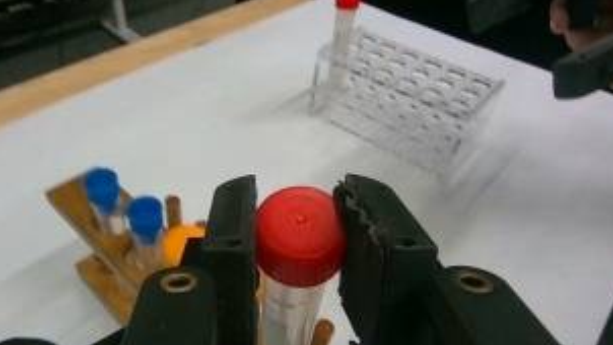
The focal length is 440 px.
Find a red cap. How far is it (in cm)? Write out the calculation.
Position in the image: (301, 232)
Endpoints: (300, 187), (300, 287)
Apparent size = 287 - 187 = 100 px
Actual size ~ 2.1 cm
Distance from the camera = focal length * actual size / apparent size = 440 * 2.1 / 100 = 9.2 cm
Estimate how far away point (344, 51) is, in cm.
41.4
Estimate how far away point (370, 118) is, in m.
0.419
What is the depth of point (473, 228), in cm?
36.2
